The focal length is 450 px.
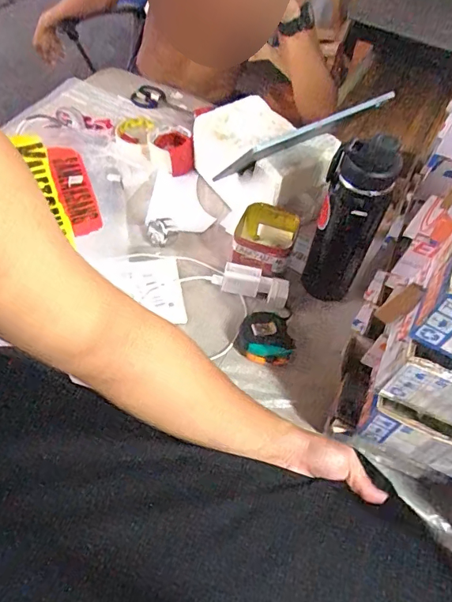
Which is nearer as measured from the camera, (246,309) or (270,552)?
(270,552)

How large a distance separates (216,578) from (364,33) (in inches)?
57.76

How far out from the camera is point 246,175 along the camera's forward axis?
748 mm

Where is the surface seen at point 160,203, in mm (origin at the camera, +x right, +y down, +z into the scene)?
(-126, -186, 858)

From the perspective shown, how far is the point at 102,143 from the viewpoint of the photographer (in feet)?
3.083

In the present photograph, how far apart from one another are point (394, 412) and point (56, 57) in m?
1.604

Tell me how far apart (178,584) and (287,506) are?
0.129 metres

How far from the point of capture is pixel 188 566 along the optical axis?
0.443 m

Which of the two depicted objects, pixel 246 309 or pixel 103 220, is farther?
pixel 103 220

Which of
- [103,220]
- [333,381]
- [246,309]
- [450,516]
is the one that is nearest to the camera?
[450,516]

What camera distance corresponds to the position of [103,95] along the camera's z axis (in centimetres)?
106.0

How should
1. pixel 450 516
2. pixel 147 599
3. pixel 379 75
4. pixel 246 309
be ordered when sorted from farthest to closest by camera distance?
1. pixel 379 75
2. pixel 246 309
3. pixel 450 516
4. pixel 147 599

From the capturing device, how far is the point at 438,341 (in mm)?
391

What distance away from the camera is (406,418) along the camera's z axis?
1.519 feet

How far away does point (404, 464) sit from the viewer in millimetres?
559

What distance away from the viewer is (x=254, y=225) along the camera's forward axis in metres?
0.754

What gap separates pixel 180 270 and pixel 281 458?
37.7 cm

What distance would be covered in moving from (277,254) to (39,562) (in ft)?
1.575

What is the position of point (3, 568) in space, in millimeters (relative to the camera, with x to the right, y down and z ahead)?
(-207, 249, 420)

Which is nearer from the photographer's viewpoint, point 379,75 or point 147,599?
point 147,599

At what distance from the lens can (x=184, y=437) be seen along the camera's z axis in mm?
457

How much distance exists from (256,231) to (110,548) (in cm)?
51.0

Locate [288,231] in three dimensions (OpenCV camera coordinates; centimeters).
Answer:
(10.2, -11.5, 74.5)
